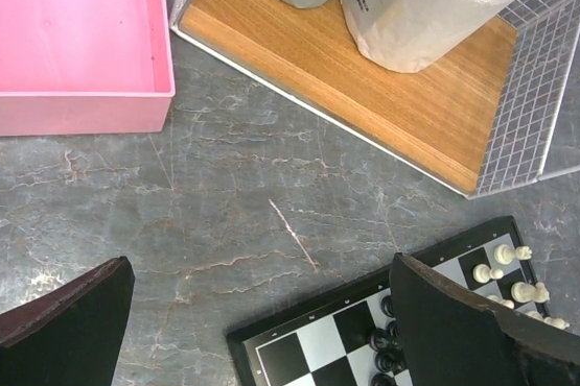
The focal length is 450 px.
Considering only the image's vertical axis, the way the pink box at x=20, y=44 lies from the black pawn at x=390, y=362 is up.
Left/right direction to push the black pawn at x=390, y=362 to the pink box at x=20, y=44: left.
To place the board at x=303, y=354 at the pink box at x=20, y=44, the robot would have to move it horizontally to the left in the image.
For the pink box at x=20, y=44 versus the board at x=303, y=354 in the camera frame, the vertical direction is up.
